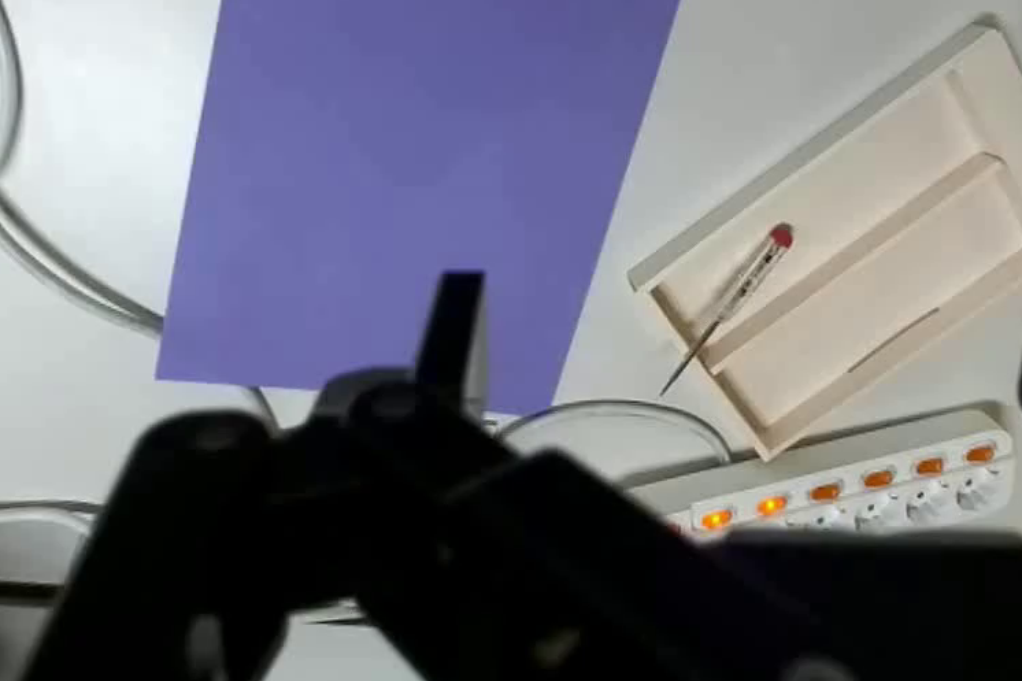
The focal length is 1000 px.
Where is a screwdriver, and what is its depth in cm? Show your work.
Pixel: (778, 243)
Edges: (661, 395), (790, 226)
Apparent span = √((790 − 661)² + (395 − 226)²) = 213 px
Actual span ≈ 15.1 cm
Depth = focal length × actual span / apparent span = 1000 × 15.1 / 213 = 70.9 cm
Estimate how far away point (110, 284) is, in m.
0.605
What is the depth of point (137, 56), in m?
0.561
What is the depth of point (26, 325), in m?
0.603
